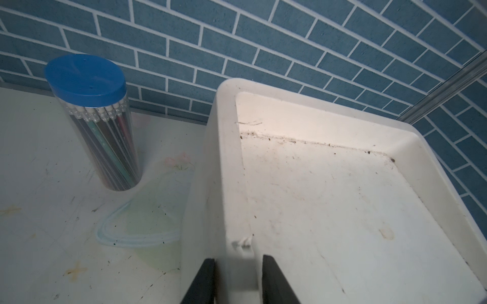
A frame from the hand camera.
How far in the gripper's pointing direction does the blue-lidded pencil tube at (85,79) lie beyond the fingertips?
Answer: The blue-lidded pencil tube at (85,79): 13.5 cm.
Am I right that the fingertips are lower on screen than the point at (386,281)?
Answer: No.
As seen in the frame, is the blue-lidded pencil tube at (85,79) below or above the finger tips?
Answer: In the frame, the blue-lidded pencil tube at (85,79) is above the finger tips.
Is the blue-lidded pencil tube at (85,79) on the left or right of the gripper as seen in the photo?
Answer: Left, that's it.
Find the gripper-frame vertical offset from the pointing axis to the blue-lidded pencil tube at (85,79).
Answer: It's 8.1 cm up.
